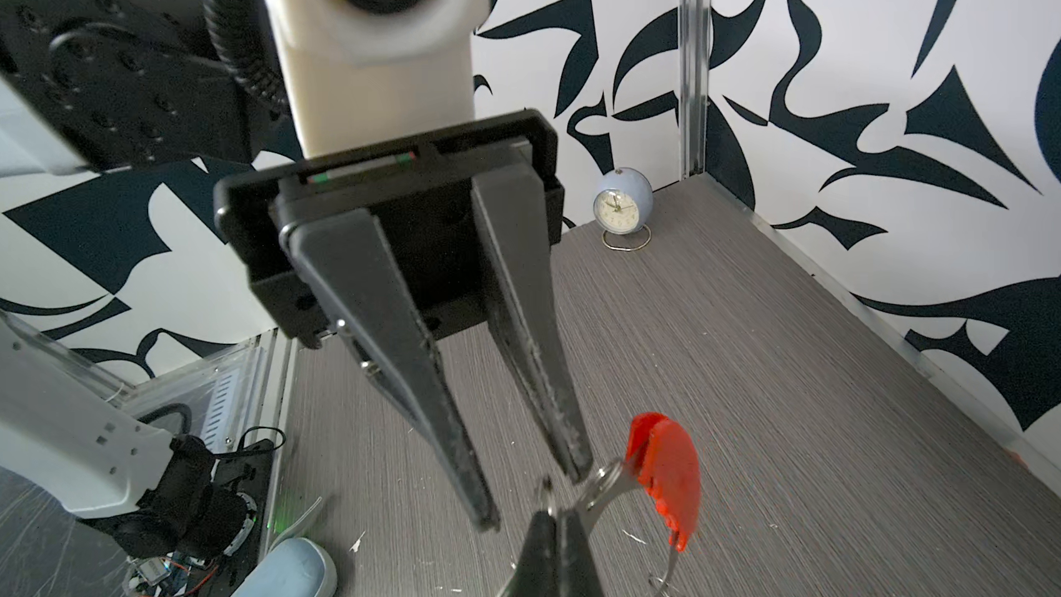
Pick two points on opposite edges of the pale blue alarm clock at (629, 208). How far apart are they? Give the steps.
Physical span ≈ 8.3 cm
Edges: (593, 205), (650, 211)
Apparent span = sqrt((650 - 593)^2 + (211 - 205)^2) = 57 px
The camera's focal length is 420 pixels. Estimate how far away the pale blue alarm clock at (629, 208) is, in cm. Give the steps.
Distance from the camera = focal length * physical span / apparent span = 420 * 8.3 / 57 = 61.2 cm
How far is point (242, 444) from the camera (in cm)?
56.0
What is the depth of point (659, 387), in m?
0.48
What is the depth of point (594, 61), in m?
0.62
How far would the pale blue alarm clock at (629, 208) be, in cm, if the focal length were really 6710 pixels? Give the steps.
Distance from the camera = focal length * physical span / apparent span = 6710 * 8.3 / 57 = 977.1 cm
